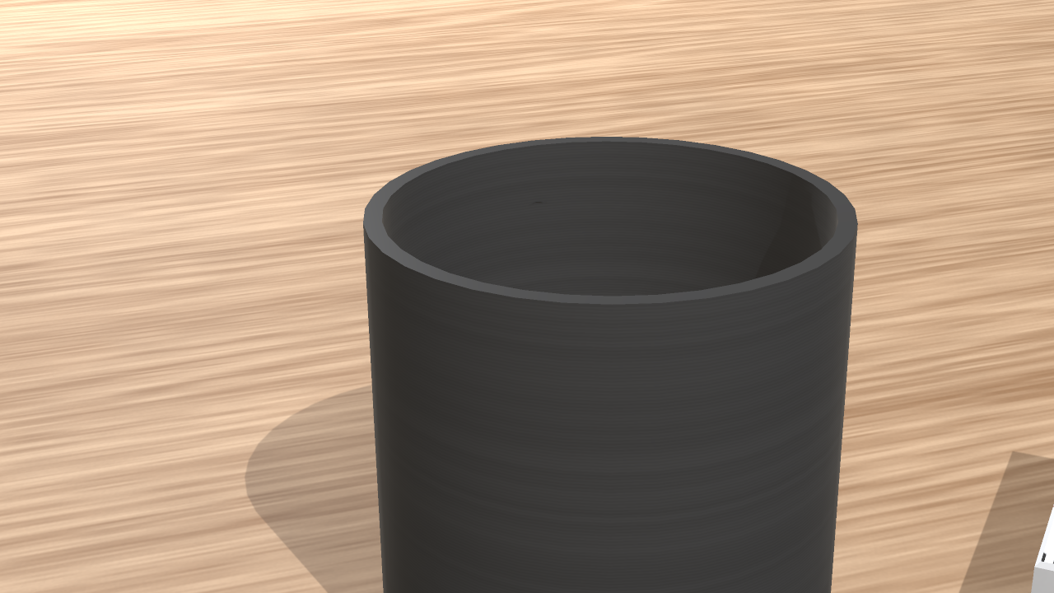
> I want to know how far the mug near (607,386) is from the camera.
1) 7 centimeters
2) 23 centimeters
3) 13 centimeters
2
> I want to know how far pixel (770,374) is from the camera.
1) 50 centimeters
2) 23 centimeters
2
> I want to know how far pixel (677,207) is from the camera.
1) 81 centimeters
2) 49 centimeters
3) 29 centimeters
3
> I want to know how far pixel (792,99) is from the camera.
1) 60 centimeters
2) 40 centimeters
1
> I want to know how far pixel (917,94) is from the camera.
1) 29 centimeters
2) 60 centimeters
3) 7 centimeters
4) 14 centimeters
2
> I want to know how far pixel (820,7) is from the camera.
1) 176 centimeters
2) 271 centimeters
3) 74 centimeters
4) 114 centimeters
3
